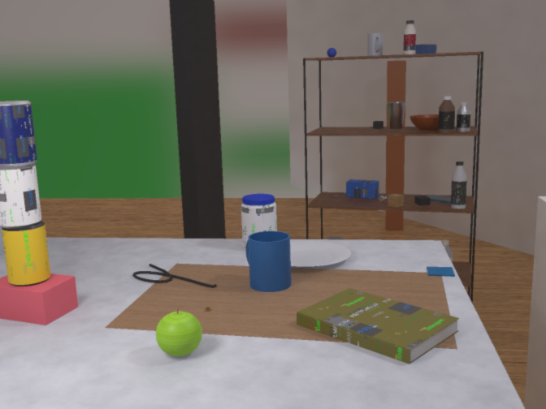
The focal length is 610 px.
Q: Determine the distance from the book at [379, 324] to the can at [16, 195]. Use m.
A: 0.66 m
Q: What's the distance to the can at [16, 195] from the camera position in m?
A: 1.06 m
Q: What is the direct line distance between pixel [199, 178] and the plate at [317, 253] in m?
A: 1.03 m
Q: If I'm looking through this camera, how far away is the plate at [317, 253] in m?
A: 1.44 m
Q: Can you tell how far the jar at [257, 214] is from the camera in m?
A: 1.46 m
